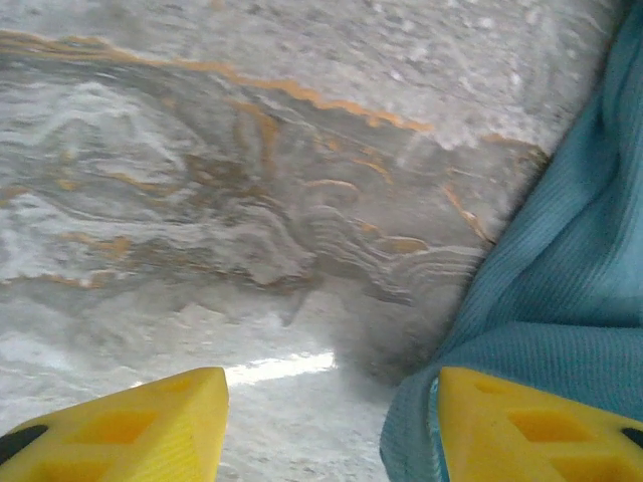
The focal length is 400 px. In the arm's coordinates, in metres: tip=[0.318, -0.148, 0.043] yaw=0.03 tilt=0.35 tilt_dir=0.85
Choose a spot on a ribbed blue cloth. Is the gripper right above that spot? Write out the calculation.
Ribbed blue cloth: at (548, 320)
Going straight down, the gripper lands at: (308, 337)
Gap right in the image ≈ 0.078 m
Gap up in the image ≈ 0.003 m
Image right, in the arm's axes = (cos(yaw), sin(yaw)) = (cos(0.03), sin(0.03)) = (1.000, 0.030)
Image up, in the arm's axes = (-sin(yaw), cos(yaw)) = (-0.030, 1.000)
Move = gap right * image right + gap up * image up = 0.078 * (1.000, 0.030) + 0.003 * (-0.030, 1.000) = (0.078, 0.005) m
Goal = tip + move = (0.318, -0.148) + (0.078, 0.005) = (0.396, -0.143) m
Distance to move = sqrt(0.078^2 + 0.005^2) = 0.078 m
Lined up (within 0.02 m)? 0.078 >= 0.02, so no
